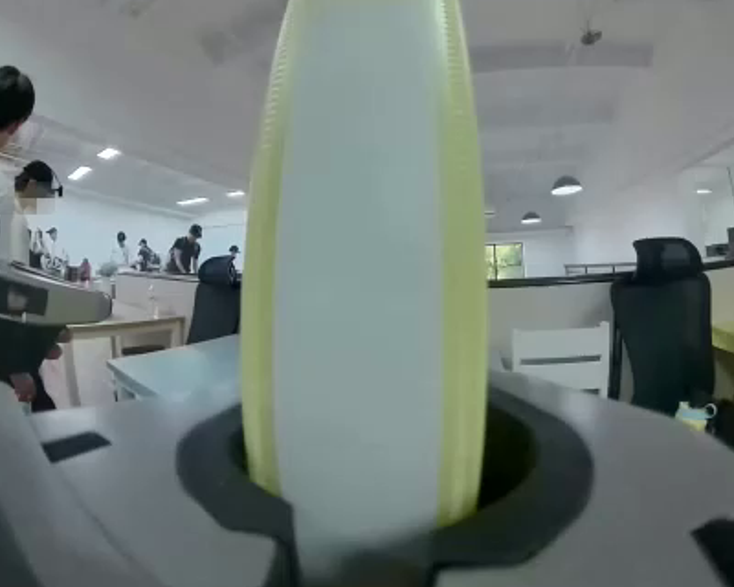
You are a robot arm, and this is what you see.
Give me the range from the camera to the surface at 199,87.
265.4 centimetres.

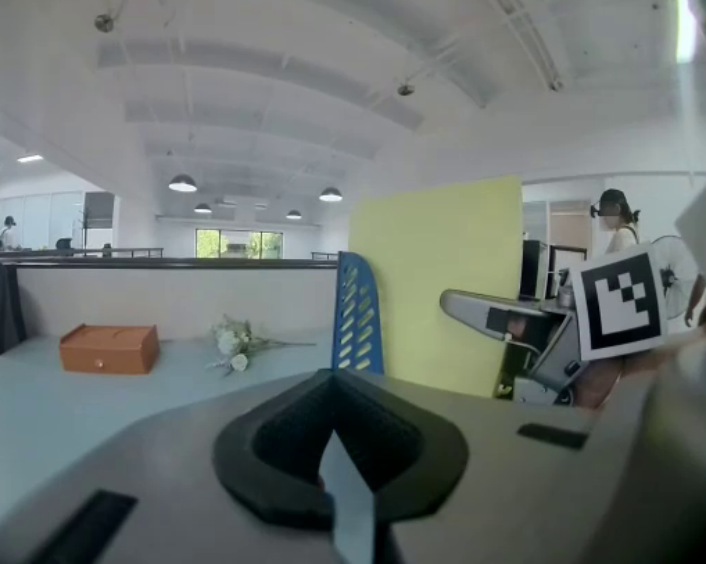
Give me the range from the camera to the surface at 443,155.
299.6 centimetres.

